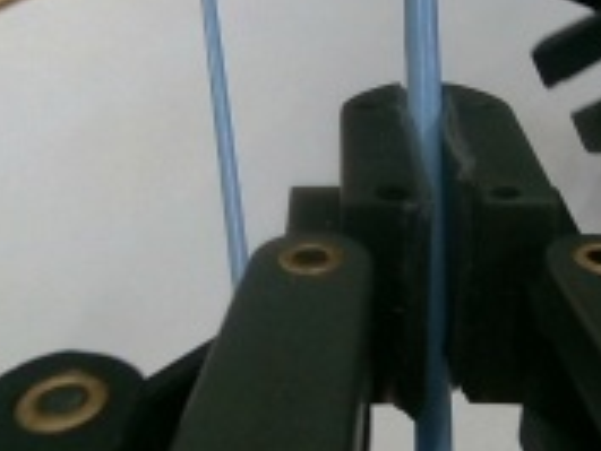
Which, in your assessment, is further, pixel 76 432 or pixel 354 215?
pixel 354 215

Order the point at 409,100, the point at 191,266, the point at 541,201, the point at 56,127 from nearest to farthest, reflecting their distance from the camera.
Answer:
the point at 541,201 < the point at 409,100 < the point at 191,266 < the point at 56,127

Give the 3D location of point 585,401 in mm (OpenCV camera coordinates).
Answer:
(27, 17, 68)

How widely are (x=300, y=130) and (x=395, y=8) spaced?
14.7 centimetres

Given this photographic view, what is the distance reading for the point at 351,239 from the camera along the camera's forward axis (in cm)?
8.8

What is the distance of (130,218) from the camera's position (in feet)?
1.196

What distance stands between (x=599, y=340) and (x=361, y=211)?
3.2cm

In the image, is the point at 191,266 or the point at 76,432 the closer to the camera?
the point at 76,432

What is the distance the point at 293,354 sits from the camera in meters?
0.066

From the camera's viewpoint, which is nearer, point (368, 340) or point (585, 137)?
point (368, 340)

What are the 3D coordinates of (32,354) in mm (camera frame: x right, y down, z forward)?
(-109, 53, 312)

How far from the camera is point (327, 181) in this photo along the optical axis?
38.8cm

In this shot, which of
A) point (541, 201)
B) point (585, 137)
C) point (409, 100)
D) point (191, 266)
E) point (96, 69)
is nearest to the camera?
point (541, 201)

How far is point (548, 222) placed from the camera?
3.27 inches

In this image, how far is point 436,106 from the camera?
0.108 m

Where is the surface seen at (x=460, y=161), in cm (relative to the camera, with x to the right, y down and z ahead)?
(2.1, -0.8, 9.3)

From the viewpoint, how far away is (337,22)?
48.8cm

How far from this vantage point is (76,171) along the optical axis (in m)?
0.384

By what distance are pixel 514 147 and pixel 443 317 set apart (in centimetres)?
2.4

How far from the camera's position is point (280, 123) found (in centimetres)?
41.6

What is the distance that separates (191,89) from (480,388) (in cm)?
36.7

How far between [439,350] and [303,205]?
0.027 metres

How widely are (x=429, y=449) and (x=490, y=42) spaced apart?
0.424 metres
